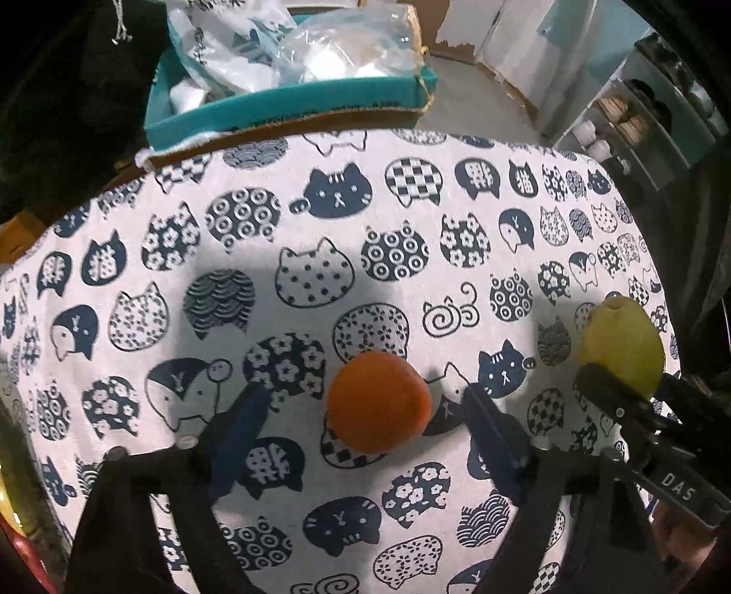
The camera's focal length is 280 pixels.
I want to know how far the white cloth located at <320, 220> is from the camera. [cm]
The distance from the camera to the white cloth located at <320, 220> is 14.9 cm.
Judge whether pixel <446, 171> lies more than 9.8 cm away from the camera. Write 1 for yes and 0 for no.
1
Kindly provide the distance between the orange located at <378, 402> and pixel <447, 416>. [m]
The estimated distance from pixel <447, 416> to the orange located at <378, 402> is 0.062 m.
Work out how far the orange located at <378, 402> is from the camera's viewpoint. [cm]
The depth of the orange located at <378, 402> is 10.0 cm.
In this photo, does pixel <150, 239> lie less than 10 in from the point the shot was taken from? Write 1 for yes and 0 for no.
1
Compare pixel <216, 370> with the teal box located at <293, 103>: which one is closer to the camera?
Between pixel <216, 370> and the teal box located at <293, 103>, the one that comes first in depth is pixel <216, 370>.
